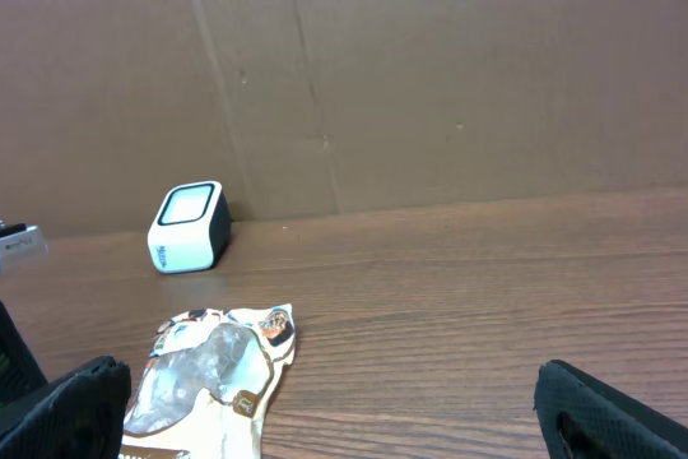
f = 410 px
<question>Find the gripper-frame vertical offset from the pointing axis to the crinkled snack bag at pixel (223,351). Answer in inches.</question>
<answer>6.8 in down.</answer>
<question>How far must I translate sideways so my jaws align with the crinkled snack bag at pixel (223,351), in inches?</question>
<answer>4.0 in to the left.</answer>
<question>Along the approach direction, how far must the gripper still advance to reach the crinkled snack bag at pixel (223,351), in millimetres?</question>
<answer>207 mm.</answer>
